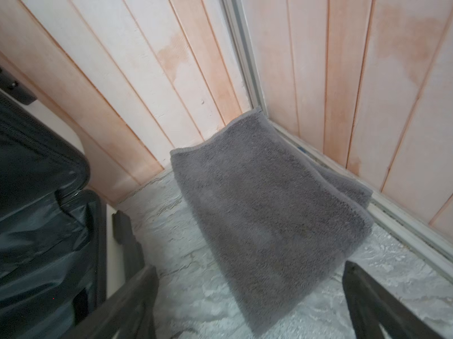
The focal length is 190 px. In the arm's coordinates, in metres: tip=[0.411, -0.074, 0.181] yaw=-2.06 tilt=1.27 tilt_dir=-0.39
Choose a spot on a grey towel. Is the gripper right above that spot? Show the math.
Grey towel: at (282, 227)
Going straight down, the gripper lands at: (291, 325)
Offset right in the picture ~ 0.008 m, ignoring height (the point only appears left of the landing spot because of the viewpoint)
Offset up in the picture ~ 0.093 m
Picture right, in the arm's axes = (cos(yaw), sin(yaw)) = (cos(-2.06), sin(-2.06)) = (-0.470, -0.883)
Picture up, in the arm's axes = (-sin(yaw), cos(yaw)) = (0.883, -0.470)
Move = offset right * picture right + offset up * picture up = 0.008 * (-0.470, -0.883) + 0.093 * (0.883, -0.470) = (0.078, -0.051) m
Target = tip + move = (0.411, -0.074) + (0.078, -0.051) = (0.489, -0.125) m
Length of the move = sqrt(0.078**2 + (-0.051)**2) = 0.093 m
Lined up (within 0.02 m)? 0.093 >= 0.02, so no
